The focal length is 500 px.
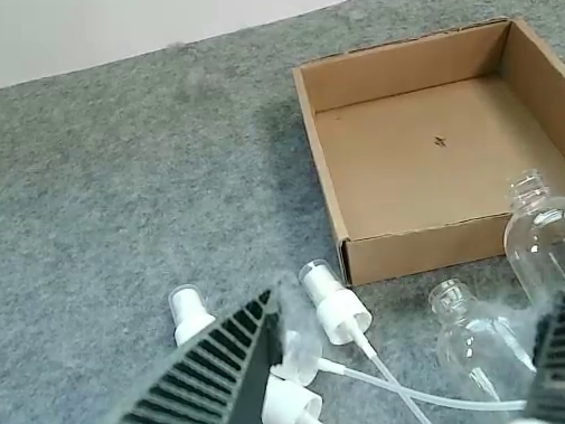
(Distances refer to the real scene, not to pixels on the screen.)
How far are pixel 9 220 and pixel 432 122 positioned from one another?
28.4 cm

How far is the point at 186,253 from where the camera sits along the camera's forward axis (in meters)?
0.30

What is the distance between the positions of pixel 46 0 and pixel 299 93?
239 millimetres

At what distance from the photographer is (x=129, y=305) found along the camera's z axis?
0.920 feet

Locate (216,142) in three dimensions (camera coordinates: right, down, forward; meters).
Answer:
(-0.046, -0.049, 0.358)

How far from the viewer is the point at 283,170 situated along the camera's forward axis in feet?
1.08

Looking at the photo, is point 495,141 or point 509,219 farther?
point 495,141

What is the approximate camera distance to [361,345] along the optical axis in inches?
9.11

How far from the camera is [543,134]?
304 millimetres

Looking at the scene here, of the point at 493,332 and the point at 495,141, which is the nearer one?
the point at 493,332

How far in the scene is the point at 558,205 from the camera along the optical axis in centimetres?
20.8

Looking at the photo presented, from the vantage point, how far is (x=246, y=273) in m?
0.28

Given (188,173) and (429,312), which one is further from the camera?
(188,173)

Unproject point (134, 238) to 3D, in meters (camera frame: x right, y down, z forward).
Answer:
(-0.089, 0.016, 0.311)

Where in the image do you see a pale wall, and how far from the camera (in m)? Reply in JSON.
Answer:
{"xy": [119, 9], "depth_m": 0.426}

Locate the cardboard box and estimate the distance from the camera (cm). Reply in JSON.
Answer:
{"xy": [325, 166], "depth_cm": 26.7}

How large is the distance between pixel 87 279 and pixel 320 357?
0.15 m

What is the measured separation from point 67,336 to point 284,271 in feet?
0.39

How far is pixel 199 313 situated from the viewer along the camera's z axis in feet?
0.83
